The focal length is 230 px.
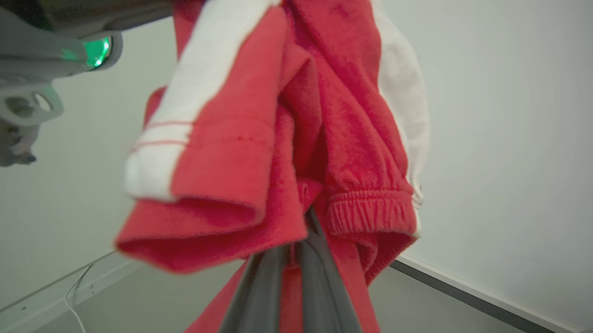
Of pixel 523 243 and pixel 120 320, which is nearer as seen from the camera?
pixel 523 243

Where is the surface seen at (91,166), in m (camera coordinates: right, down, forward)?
(-0.552, -0.051, 0.589)

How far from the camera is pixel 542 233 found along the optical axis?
1.439ft

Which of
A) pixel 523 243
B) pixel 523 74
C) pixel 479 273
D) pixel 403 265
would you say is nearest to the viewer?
pixel 523 74

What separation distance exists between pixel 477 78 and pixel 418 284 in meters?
0.581

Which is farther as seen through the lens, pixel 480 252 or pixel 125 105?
pixel 125 105

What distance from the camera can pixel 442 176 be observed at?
1.752 feet

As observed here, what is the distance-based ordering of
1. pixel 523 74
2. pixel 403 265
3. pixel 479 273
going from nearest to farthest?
pixel 523 74 < pixel 479 273 < pixel 403 265

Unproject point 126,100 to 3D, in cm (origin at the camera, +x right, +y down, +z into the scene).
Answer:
(-48.7, -24.7, 63.2)

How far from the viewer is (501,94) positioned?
1.335ft

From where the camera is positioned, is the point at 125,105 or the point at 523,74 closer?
the point at 523,74

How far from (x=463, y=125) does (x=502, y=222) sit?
0.237m

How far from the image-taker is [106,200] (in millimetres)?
628

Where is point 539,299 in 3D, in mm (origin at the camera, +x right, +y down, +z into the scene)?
(574, 268, 485)

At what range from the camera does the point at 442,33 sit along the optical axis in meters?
0.431

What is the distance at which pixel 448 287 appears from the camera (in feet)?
2.044

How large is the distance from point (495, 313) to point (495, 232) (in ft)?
0.799

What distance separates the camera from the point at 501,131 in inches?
16.86

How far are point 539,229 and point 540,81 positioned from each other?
29.8 cm

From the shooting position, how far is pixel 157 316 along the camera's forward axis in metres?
0.662

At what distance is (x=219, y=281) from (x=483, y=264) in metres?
0.755

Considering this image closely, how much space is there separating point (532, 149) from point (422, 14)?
0.345 meters

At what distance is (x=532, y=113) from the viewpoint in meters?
0.387
